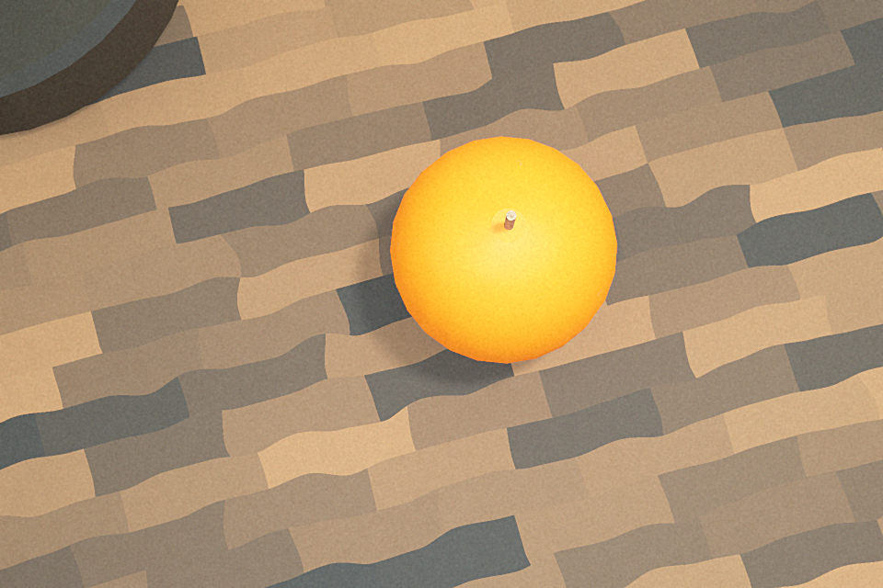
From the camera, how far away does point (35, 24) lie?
0.32m

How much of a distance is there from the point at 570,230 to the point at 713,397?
8.1cm

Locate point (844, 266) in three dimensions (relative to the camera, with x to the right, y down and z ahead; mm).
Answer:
(122, -8, 343)

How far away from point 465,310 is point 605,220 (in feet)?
0.15

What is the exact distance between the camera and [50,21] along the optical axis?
0.32 metres

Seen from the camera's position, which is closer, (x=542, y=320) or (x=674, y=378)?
(x=542, y=320)

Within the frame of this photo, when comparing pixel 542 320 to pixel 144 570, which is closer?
pixel 542 320

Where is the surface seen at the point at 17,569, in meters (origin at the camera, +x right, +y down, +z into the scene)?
(-0.123, 0.080, 0.327)

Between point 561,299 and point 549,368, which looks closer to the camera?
point 561,299

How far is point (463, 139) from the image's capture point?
350 mm

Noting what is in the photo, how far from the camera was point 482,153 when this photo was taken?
297mm

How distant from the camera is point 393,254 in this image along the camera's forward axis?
308mm

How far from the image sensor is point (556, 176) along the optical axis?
29.4 centimetres

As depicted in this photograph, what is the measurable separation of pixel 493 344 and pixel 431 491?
0.191 feet

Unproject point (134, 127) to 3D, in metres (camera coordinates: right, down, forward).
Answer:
(-0.095, -0.052, 0.351)

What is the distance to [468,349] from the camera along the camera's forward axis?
303 millimetres

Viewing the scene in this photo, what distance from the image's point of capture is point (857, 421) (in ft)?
1.10

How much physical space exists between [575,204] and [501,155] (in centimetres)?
2.3

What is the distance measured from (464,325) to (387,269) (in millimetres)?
56

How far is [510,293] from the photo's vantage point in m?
0.29

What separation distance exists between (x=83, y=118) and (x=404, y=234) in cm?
12.0
